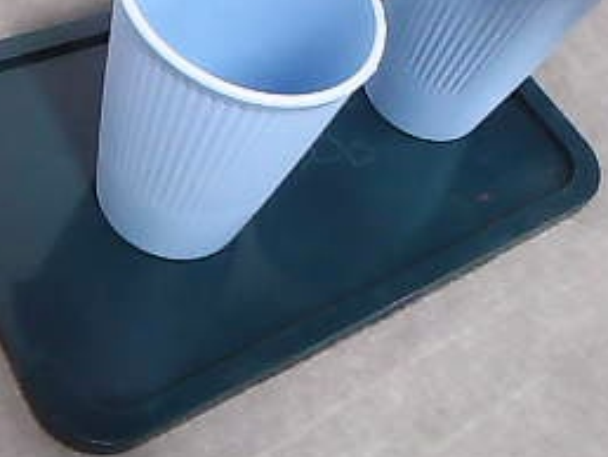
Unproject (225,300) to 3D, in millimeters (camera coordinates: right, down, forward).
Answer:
(-28, 26, 381)

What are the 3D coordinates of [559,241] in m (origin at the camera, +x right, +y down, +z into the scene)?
(0.107, 0.005, 0.451)

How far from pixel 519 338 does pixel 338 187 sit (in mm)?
91

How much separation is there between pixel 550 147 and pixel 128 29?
0.774 feet

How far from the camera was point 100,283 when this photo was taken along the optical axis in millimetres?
368

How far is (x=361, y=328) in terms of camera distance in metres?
0.396

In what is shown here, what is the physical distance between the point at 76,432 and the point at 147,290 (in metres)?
0.058

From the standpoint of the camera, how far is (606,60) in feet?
1.712

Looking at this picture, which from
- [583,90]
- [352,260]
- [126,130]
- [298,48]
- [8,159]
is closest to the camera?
[126,130]

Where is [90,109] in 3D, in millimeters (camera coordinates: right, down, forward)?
(-82, -46, 406)

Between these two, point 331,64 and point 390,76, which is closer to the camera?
point 331,64

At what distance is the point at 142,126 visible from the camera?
0.322 metres

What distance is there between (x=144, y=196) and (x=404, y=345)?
0.376ft

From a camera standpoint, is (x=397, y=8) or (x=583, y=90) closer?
(x=397, y=8)

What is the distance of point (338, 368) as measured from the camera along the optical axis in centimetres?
38.5

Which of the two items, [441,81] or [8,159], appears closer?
[8,159]

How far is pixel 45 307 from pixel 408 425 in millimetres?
133

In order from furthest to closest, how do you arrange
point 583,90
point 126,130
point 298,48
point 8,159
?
point 583,90 → point 8,159 → point 298,48 → point 126,130

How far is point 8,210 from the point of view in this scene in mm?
372

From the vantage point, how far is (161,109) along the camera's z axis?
31.0cm

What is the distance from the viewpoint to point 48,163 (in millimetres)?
387

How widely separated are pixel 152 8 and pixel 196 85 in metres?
0.061

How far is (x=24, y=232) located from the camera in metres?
0.369
